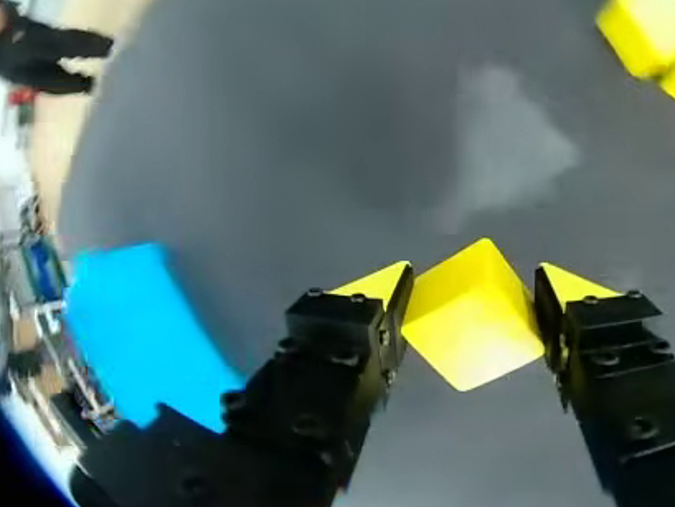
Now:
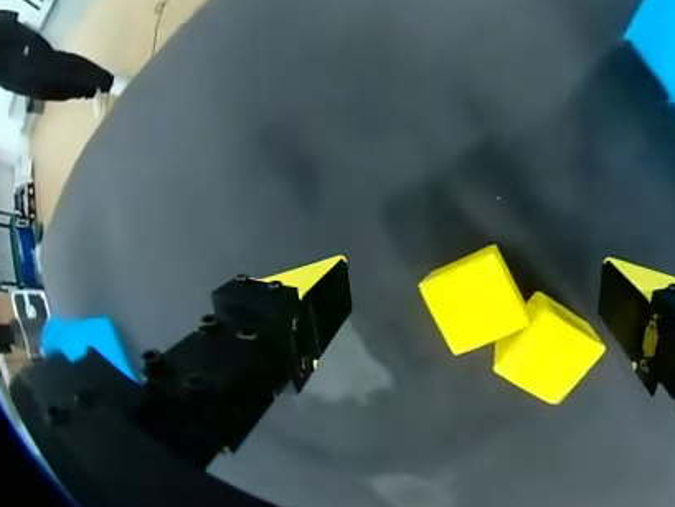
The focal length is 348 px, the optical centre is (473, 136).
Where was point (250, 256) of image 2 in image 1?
[386, 61]
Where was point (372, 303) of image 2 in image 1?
[548, 72]
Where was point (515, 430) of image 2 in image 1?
out of view
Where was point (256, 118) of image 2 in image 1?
out of view
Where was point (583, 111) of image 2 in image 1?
out of view
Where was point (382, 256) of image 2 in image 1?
[552, 24]
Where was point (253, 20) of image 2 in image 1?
out of view
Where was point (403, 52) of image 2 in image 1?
out of view
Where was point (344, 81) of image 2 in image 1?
out of view
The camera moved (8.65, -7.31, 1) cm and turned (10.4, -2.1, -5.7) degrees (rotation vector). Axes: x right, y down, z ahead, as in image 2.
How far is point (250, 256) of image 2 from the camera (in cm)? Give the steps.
Same point in image 1: (386, 61)
Lens distortion: too large to triangulate
Depth ≈ 14.9 cm
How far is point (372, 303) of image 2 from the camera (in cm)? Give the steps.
Same point in image 1: (548, 72)
Lens distortion: too large to triangulate
Depth ≈ 14.1 cm
